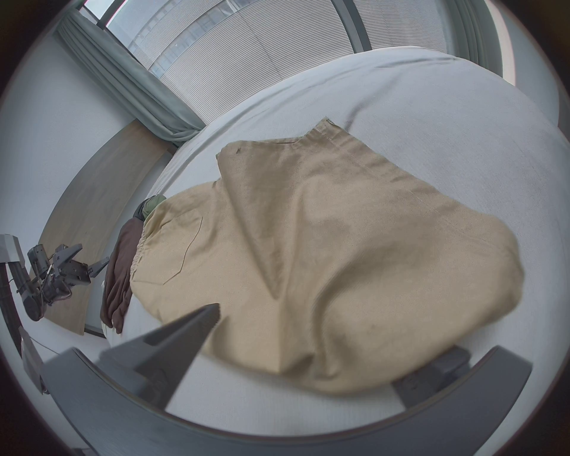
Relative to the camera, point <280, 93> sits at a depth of 18in.
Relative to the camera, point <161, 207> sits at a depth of 10in.
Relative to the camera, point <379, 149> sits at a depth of 5in.
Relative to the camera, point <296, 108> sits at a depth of 11in.
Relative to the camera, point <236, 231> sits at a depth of 7in.
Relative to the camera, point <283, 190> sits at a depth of 6in.
